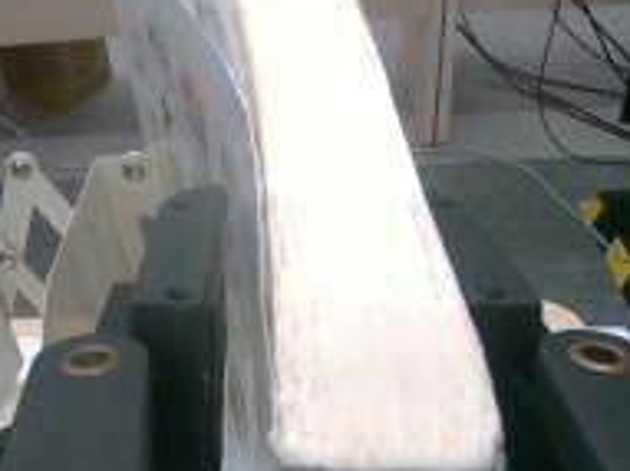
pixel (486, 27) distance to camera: 204 cm
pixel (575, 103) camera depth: 179 cm
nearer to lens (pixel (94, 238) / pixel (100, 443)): pixel (100, 443)
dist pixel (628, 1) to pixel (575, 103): 33 cm
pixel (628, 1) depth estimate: 149 cm
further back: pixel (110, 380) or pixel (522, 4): pixel (522, 4)
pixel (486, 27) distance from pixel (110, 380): 212 cm
